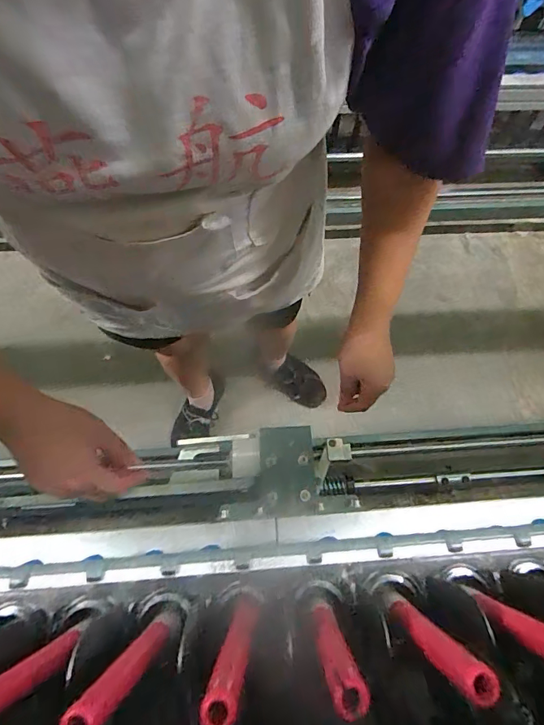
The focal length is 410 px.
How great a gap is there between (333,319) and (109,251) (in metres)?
1.093

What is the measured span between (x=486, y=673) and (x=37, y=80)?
1.188ft

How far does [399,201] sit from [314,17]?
8.87 inches

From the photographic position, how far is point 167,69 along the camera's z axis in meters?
0.169

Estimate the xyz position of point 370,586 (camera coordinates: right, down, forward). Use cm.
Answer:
(9.7, 21.2, 42.2)

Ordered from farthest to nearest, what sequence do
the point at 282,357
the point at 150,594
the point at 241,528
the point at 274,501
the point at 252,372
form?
the point at 252,372
the point at 282,357
the point at 274,501
the point at 241,528
the point at 150,594

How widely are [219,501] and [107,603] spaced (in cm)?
47.1

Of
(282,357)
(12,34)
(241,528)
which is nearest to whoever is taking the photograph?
(12,34)

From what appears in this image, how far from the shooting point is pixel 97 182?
0.226m

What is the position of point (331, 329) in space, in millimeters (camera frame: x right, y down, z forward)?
(201, -116, 1356)

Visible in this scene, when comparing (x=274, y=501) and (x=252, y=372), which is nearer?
(x=274, y=501)

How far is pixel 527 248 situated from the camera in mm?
1443

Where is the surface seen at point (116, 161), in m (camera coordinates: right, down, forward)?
(-0.084, -0.109, 0.215)

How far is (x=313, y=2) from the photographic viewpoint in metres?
0.159

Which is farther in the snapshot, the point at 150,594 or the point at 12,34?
the point at 150,594

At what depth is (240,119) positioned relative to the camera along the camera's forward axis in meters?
0.203

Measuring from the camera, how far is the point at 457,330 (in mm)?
1298

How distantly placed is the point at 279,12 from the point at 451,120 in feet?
0.546

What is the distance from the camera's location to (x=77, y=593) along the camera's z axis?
42.5 centimetres

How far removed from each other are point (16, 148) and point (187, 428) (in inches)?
39.65

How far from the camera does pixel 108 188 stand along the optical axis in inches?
9.21

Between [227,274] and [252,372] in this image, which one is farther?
[252,372]

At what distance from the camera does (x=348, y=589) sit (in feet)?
1.375
